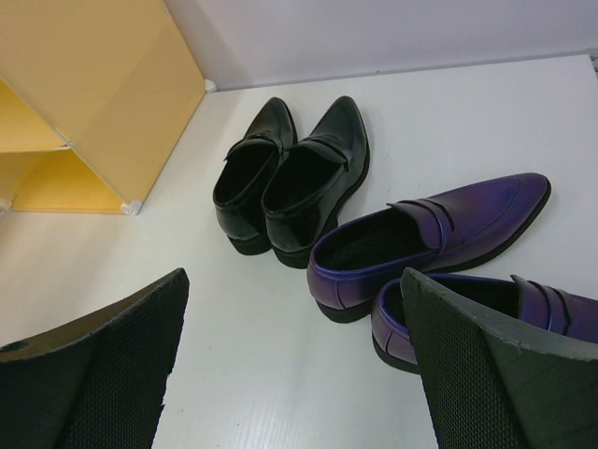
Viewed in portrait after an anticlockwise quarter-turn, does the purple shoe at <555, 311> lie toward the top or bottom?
top
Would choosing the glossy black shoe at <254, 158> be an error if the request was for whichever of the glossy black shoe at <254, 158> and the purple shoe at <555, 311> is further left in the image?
no
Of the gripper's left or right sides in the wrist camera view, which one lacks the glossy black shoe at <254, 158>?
right
